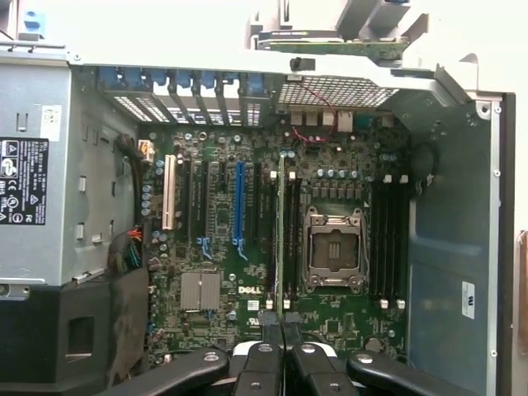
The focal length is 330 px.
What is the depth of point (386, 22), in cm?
40.7
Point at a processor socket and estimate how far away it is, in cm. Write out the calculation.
Pixel: (332, 237)
Opposite edges: (333, 215), (333, 285)
Span in the image = 285 − 215 = 70 px
Real span ≈ 8.3 cm
Distance from the camera = focal length × real span ÷ span in the image = 330 × 8.3 ÷ 70 = 39.1 cm
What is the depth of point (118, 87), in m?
0.279
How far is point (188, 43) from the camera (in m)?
0.408
